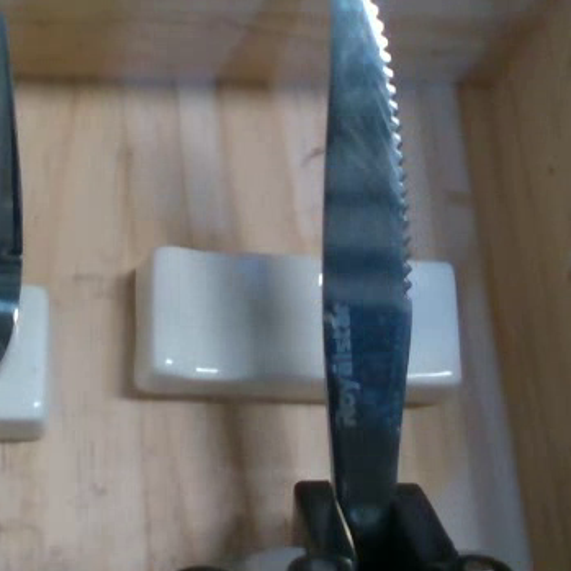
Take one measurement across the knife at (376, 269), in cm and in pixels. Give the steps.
Physical size ~ 1.5 cm
Endpoints: (323, 269), (411, 269)
Size in the image = 411 - 323 = 88 px
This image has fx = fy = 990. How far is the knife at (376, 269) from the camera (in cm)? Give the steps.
Distance = focal length * physical size / size in the image = 990 * 1.5 / 88 = 16.9 cm
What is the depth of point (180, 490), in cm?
22.8
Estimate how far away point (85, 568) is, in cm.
22.0
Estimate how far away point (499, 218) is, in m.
0.252
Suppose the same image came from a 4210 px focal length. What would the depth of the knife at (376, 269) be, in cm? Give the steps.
Distance = focal length * physical size / size in the image = 4210 * 1.5 / 88 = 71.8 cm
